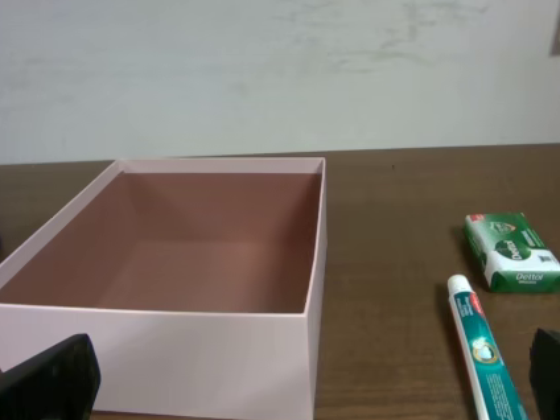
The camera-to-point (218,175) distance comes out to 39 cm.
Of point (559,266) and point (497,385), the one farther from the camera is point (559,266).
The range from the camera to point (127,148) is 64 cm.
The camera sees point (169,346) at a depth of 23 cm.
